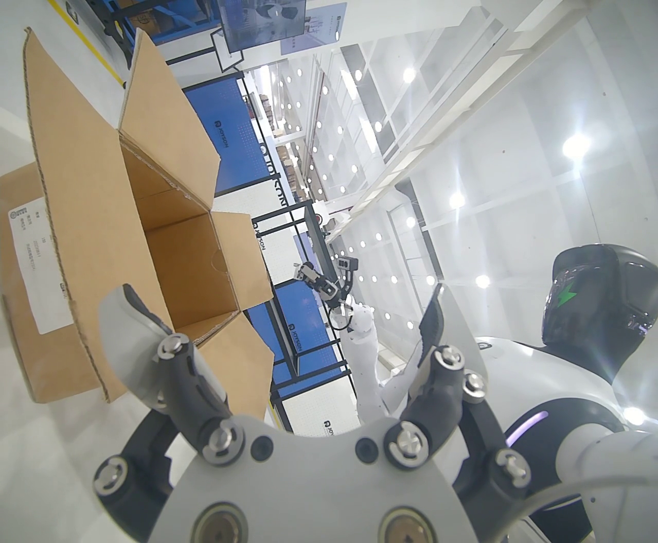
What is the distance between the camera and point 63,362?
21.4 centimetres

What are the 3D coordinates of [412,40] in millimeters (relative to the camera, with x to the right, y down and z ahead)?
(1467, -4012, 4159)

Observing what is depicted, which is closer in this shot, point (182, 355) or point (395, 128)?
point (182, 355)

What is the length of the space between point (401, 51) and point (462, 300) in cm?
503.5

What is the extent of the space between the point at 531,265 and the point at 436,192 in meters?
2.328

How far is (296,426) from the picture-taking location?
315.8 centimetres

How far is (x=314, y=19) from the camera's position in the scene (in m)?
2.641

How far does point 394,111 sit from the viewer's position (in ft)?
16.532

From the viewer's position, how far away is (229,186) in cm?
320.8

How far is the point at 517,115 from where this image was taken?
388.7 centimetres

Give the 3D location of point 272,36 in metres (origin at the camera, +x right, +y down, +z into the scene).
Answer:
(-0.561, -2.386, 2.370)

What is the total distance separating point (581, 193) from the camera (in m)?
3.542

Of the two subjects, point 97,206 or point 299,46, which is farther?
point 299,46

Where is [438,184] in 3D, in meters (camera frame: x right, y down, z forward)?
(2.362, -1.874, 5.397)

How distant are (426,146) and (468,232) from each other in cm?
199.7

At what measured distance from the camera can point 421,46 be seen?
4087mm

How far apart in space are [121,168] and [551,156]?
17.385 feet

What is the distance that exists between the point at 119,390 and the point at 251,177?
3526 mm

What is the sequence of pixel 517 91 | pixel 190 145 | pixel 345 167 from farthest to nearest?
pixel 345 167
pixel 517 91
pixel 190 145

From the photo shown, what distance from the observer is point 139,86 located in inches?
9.32

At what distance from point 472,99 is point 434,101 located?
607 millimetres

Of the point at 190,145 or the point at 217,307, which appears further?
the point at 217,307

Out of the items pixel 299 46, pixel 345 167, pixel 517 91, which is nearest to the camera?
pixel 299 46
